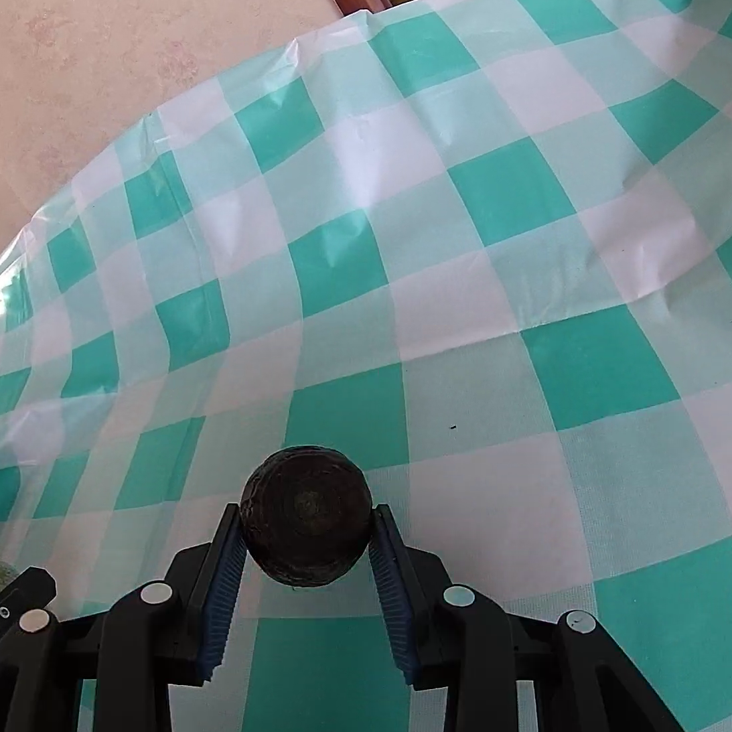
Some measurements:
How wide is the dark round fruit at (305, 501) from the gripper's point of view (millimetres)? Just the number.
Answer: 36
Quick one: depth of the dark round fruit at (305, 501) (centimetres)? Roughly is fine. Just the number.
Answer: 11
